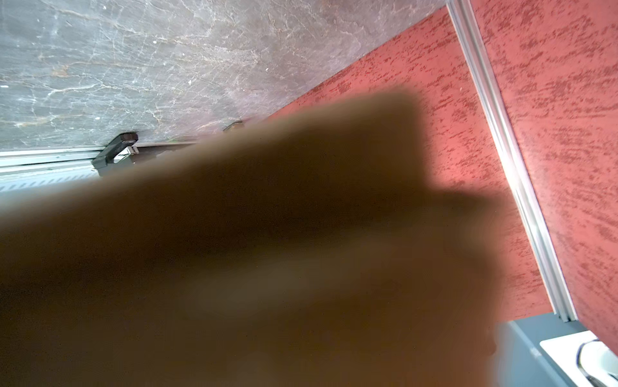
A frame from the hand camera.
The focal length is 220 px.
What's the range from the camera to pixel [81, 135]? 30.9 cm.
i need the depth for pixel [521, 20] 43.1 cm.
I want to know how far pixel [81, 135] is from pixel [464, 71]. 85.6 cm.
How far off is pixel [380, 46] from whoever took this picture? 64.1 cm.
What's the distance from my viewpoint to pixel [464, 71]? 60.9 cm.
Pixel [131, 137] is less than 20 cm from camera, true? No.
